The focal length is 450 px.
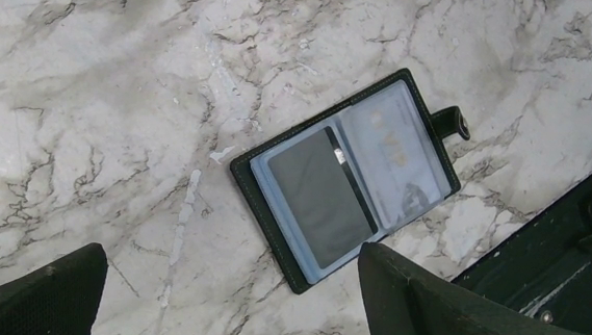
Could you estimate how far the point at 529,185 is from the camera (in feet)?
1.307

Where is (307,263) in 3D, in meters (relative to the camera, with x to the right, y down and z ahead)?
(0.007, 0.066, 0.306)

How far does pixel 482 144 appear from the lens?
0.380 meters

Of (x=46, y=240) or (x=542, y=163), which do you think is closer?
(x=46, y=240)

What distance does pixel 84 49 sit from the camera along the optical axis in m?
0.265

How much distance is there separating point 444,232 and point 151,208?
0.742 feet

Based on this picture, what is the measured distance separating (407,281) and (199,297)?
0.207 m

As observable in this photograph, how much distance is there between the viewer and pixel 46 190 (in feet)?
0.829

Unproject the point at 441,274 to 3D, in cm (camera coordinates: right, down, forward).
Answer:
(11.3, 8.4, 36.1)

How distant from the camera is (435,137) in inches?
13.92

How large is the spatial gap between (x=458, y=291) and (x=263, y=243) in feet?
0.694

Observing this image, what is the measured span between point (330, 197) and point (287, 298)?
7.6 cm

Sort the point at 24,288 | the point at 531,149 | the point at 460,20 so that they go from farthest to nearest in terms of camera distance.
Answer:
the point at 531,149
the point at 460,20
the point at 24,288

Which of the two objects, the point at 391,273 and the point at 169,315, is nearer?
the point at 391,273

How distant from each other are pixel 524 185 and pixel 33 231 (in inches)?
14.80

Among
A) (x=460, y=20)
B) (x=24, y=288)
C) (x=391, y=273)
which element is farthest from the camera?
(x=460, y=20)

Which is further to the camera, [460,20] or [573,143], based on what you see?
[573,143]

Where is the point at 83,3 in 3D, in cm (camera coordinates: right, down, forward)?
(-12.8, -9.9, 26.6)

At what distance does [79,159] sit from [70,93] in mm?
40

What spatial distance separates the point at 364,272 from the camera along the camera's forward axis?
0.145 metres

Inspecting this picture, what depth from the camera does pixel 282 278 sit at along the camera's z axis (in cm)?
30.9

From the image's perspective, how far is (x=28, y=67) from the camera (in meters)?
0.252

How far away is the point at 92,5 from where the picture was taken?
0.268 m
